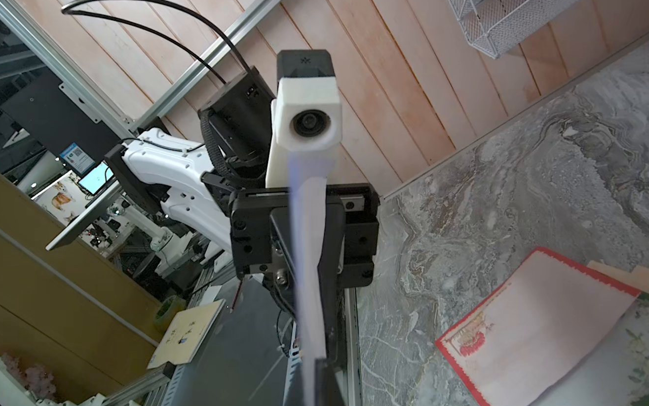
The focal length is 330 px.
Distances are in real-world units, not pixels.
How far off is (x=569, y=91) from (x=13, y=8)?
1.039m

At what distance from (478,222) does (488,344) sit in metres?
0.186

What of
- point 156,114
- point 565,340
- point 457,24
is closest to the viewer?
point 565,340

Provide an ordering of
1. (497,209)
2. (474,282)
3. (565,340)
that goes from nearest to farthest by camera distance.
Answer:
1. (565,340)
2. (474,282)
3. (497,209)

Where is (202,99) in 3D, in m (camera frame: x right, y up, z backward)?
(-0.266, 0.209, -0.703)

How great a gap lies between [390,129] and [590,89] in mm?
340

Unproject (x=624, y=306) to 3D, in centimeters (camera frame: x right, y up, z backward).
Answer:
(27.9, -8.9, -31.9)

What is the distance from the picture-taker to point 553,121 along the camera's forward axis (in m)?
0.553

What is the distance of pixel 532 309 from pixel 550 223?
0.121 m

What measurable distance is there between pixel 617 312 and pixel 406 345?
0.226 meters

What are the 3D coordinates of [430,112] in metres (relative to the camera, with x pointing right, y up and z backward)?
(0.221, 0.179, -0.697)

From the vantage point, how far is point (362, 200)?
200 millimetres

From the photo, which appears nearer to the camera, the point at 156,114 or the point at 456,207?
the point at 456,207

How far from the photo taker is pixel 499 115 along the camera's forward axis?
2.255 feet

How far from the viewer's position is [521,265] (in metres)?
0.423

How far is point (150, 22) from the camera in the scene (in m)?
0.635

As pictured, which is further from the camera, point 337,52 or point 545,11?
point 337,52

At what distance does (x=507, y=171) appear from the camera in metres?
0.547

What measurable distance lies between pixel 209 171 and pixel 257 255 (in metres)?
0.218

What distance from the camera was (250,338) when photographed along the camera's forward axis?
704 mm

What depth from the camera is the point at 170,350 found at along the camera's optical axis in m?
0.881

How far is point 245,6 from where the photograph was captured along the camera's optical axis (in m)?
0.609

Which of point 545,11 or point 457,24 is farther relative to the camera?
point 457,24
